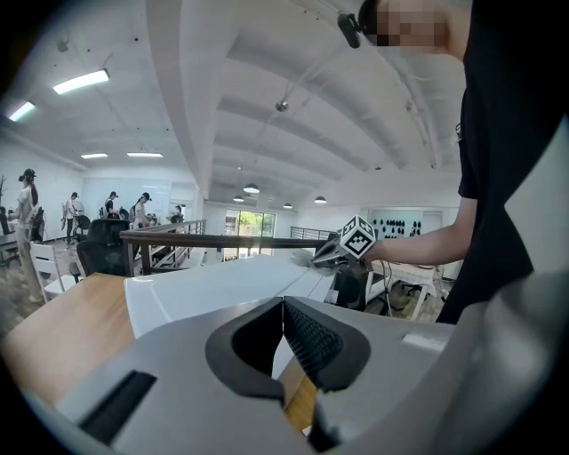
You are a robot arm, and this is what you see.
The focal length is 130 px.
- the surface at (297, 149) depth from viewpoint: 4.04 m.
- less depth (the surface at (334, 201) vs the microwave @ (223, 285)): The microwave @ (223, 285).
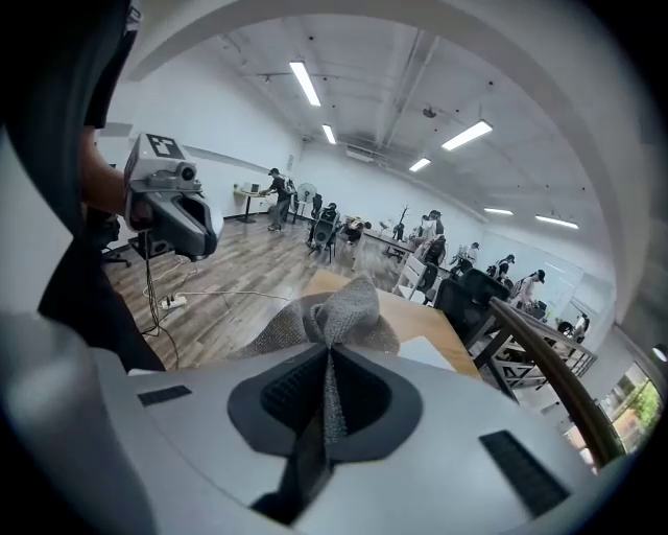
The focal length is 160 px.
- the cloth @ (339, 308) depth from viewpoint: 0.12 m.
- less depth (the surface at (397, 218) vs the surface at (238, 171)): The surface at (238, 171).
